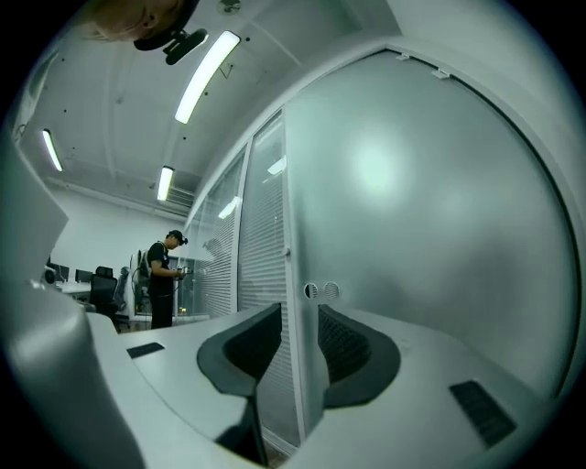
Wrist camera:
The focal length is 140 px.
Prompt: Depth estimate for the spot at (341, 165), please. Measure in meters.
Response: About 0.429 m

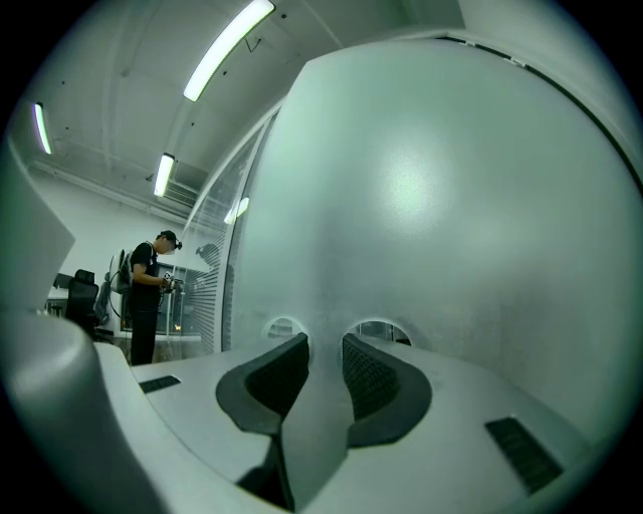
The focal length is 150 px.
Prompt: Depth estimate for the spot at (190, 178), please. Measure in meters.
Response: About 2.571 m

